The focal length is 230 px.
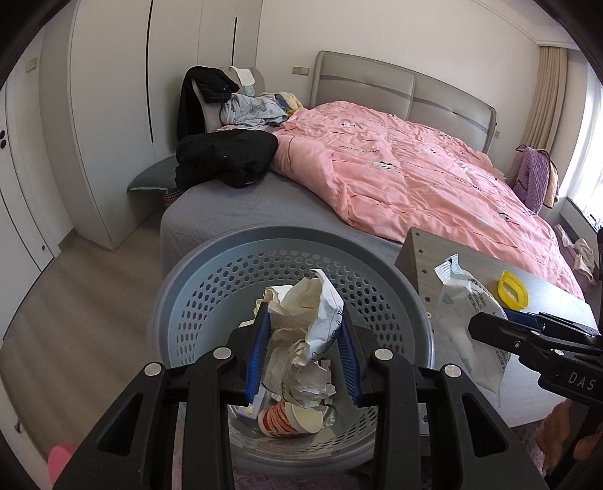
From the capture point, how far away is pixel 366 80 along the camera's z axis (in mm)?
1592

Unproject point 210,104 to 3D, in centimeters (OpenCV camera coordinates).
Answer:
(-56.9, -93.7, 111.4)

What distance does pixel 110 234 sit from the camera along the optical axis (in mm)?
971

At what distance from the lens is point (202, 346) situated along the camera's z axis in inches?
9.93

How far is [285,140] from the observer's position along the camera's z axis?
27.48 inches

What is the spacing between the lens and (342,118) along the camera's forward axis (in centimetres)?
138.6

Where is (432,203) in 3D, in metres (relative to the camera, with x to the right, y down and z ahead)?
(0.412, -0.171, 0.639)

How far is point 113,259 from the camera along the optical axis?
983mm

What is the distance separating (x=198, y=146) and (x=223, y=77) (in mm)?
986

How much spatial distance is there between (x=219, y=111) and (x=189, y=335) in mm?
1490

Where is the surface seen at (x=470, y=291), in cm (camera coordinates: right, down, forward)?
(10.4, 2.1, 11.6)

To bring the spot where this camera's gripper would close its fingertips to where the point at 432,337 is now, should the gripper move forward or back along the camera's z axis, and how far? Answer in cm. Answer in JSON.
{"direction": "forward", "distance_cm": 5.6}

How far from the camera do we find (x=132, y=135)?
892mm

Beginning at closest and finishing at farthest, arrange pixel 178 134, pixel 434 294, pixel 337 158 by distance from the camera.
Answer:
1. pixel 434 294
2. pixel 337 158
3. pixel 178 134

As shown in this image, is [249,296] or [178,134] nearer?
[249,296]

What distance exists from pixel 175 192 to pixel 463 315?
120.1 cm

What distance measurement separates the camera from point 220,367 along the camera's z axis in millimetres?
70

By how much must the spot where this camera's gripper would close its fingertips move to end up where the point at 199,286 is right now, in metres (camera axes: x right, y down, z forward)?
(-0.114, -0.003, 0.106)

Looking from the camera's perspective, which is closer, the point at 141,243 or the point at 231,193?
the point at 231,193

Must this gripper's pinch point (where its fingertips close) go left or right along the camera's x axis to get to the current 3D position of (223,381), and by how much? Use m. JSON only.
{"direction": "left", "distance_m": 0.026}

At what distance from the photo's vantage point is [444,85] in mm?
1402

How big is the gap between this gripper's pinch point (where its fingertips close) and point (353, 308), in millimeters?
192

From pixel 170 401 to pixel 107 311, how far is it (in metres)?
1.142

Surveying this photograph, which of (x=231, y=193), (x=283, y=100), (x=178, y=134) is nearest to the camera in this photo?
(x=231, y=193)

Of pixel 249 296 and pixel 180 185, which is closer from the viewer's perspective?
pixel 249 296

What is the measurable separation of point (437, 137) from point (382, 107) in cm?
55.8

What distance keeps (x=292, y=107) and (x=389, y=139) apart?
0.714 meters
